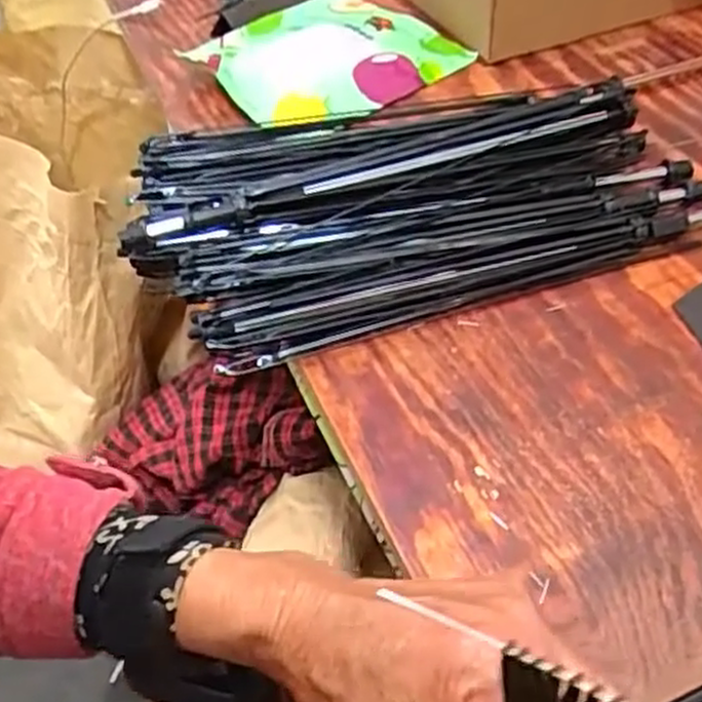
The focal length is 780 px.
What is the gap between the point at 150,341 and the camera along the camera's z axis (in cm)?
101.1

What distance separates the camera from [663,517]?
0.35m

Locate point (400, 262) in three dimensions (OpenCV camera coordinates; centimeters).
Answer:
(2.9, -5.0, 45.3)

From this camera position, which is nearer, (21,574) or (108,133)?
(21,574)

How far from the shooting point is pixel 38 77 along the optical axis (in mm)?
903

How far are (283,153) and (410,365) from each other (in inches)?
6.95

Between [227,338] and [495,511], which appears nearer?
[495,511]

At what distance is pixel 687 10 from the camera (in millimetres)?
735

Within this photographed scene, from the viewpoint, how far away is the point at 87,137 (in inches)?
38.65

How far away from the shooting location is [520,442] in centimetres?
38.4

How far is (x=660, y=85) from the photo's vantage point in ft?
2.06

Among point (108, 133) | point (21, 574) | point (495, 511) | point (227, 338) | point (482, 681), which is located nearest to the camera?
point (482, 681)

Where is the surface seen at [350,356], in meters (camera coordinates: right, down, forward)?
(0.000, 0.004, 0.431)

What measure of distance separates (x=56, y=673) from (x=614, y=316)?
1009 millimetres

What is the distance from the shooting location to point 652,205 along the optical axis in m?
0.49

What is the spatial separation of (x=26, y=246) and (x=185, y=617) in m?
0.58

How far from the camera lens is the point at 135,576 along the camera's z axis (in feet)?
0.98

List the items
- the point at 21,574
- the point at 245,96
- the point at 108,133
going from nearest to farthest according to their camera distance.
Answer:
the point at 21,574
the point at 245,96
the point at 108,133

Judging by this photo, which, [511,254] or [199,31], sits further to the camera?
[199,31]

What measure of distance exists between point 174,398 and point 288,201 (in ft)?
1.22

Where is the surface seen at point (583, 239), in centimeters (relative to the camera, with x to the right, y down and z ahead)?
(14.1, -6.7, 47.7)

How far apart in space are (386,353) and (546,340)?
8.9 cm

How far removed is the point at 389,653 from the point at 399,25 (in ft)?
2.00
